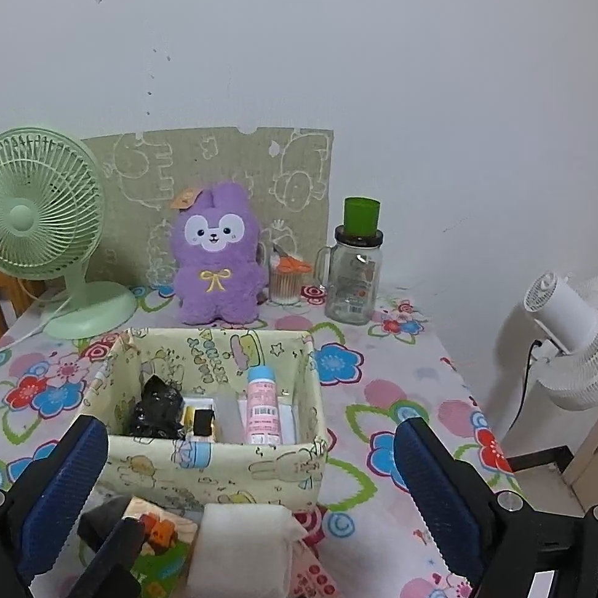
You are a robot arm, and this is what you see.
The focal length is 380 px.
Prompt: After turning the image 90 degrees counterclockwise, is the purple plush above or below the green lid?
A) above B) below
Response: B) below

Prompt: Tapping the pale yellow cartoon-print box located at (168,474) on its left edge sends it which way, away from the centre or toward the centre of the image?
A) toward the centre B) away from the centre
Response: A) toward the centre

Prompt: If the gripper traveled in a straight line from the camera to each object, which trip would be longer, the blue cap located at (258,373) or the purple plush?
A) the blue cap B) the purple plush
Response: B) the purple plush

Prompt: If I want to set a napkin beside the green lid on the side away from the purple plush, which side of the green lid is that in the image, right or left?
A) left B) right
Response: B) right

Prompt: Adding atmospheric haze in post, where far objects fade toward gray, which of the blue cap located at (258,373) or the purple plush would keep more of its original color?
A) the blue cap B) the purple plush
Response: A) the blue cap

